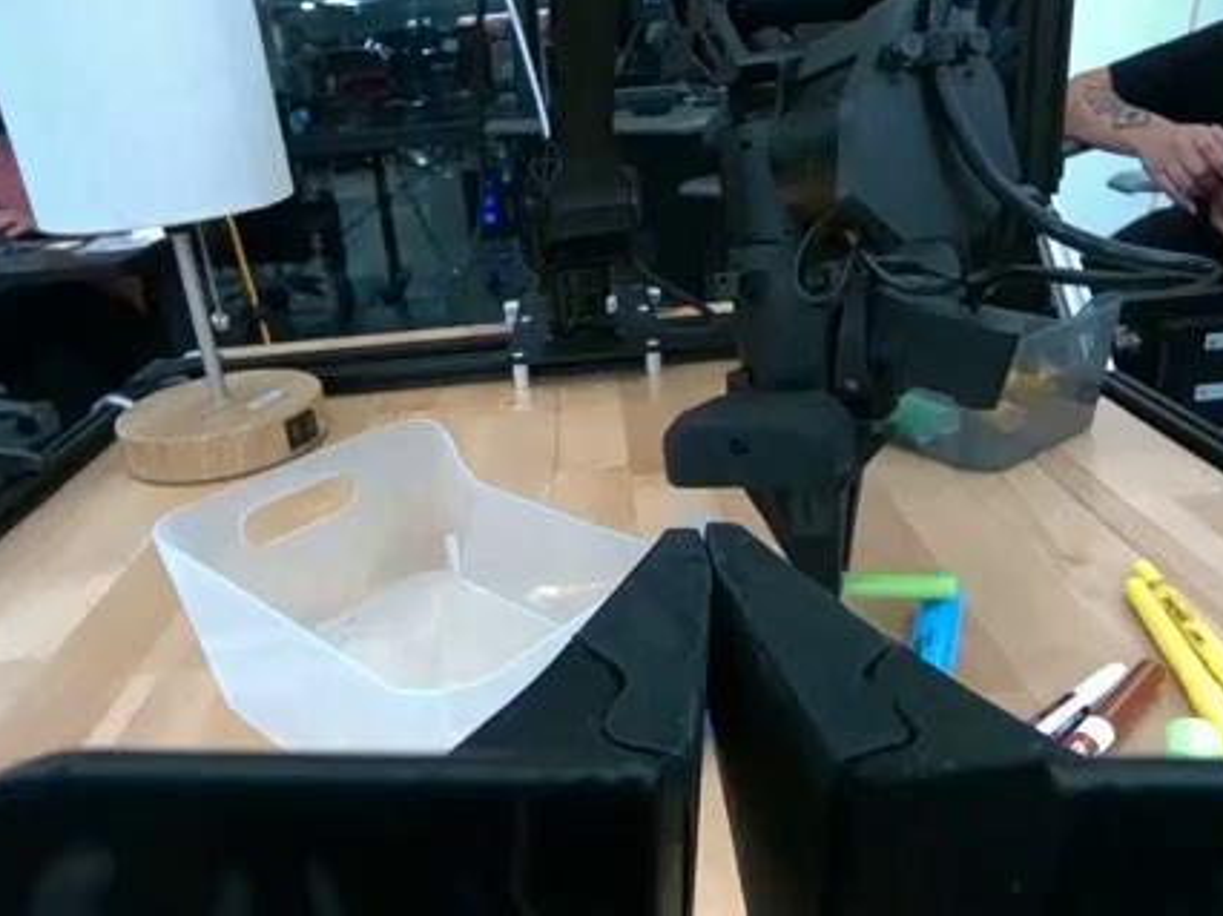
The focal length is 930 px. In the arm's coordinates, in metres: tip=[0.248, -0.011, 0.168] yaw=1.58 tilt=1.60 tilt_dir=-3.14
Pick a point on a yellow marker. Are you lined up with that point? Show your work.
Yellow marker: pixel (1204, 690)
Where the gripper would land if lowered vertically: below the picture
Error right in the picture ≈ 0.194 m
Error up in the picture ≈ 0.192 m
Picture right, in the arm's axes = (cos(yaw), sin(yaw)) = (cos(1.58), sin(1.58)) = (-0.009, 1.000)
Picture up, in the arm's axes = (-sin(yaw), cos(yaw)) = (-1.000, -0.009)
Move = error right * picture right + error up * picture up = 0.194 * (-0.009, 1.000) + 0.192 * (-1.000, -0.009) = (-0.194, 0.192) m
New position = tip + move = (0.248, -0.011) + (-0.194, 0.192) = (0.054, 0.181) m
Distance to move = sqrt((-0.194)^2 + 0.192^2) = 0.273 m
Lined up (within 0.02 m)? 0.273 >= 0.02, so no
